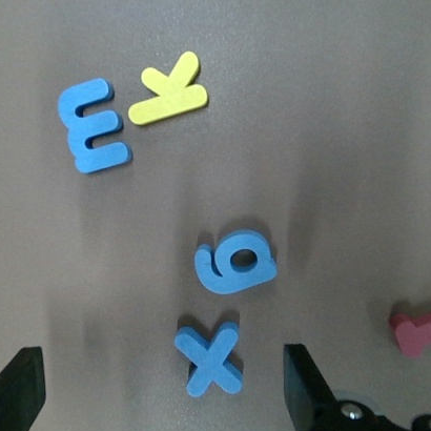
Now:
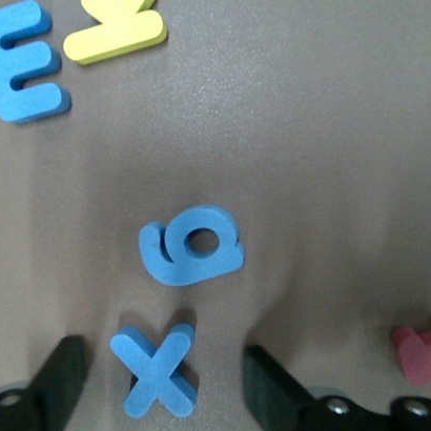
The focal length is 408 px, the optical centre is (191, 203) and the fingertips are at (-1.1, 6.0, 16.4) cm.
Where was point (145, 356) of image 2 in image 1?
[202, 349]
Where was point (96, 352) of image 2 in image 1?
[160, 348]
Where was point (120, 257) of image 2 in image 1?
[178, 273]
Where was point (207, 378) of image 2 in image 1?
[249, 363]
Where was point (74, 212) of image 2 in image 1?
[139, 241]
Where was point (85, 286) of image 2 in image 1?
[150, 297]
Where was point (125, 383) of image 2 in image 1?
[186, 370]
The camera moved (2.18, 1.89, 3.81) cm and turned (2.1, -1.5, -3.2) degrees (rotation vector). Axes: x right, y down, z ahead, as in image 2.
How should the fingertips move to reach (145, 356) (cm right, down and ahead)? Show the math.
In image 1: (202, 349)
Lens distortion: small
Without the rotation = (202, 349) rotated by (-2.1, 1.5, 3.2) degrees = (204, 367)
Parallax in x = 204 - 145 = 59 px
Pixels from centre = 204 - 191 = 13 px
Depth = (focal length * move right - pixels from centre * move ahead) / parallax = (408 * 2.18 - 13 * 3.81) / 59 = (889.44 - 49.53) / 59 = 839.91 / 59 = 14.2 cm
Right of the camera = (x - centre x) * depth / focal length = (145 - 191) * 14.2 / 408 = -1.6 cm
Down from the camera = (y - centre y) * depth / focal length = (356 - 203) * 14.2 / 408 = 5.3 cm
From the fingertips = (right, down, depth) - fingertips = (-1.6, 5.3, 14.2) - (-1.1, 6.0, 16.4) = (-0.5, -0.7, -2.2) cm
Between the fingers? yes
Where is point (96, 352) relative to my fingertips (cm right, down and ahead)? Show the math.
In image 1: (160, 348)
Lens distortion: small
Without the rotation = (160, 348) rotated by (-2.1, 1.5, 3.2) degrees = (162, 363)
Parallax in x = 162 - 96 = 66 px
Pixels from centre = 162 - 191 = -29 px
Depth = (focal length * move right - pixels from centre * move ahead) / parallax = (408 * 2.18 - (-29) * 3.81) / 66 = (889.44 - (-110.49)) / 66 = 999.93 / 66 = 15.2 cm
Right of the camera = (x - centre x) * depth / focal length = (96 - 191) * 15.2 / 408 = -3.5 cm
Down from the camera = (y - centre y) * depth / focal length = (352 - 203) * 15.2 / 408 = 5.6 cm
From the fingertips = (right, down, depth) - fingertips = (-3.5, 5.6, 15.2) - (-1.1, 6.0, 16.4) = (-2.4, -0.4, -1.2) cm
Between the fingers? maybe
